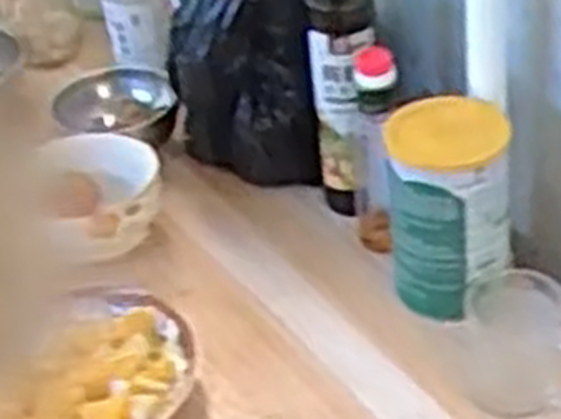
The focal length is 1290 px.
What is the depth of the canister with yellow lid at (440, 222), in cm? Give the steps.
Edge pixels: (445, 95), (448, 321)
Real size ~ 18.9 cm
Size in pixels = sqrt((448 - 445)**2 + (321 - 95)**2) = 226 px
Depth = focal length * real size / size in pixels = 1290 * 18.9 / 226 = 107.9 cm
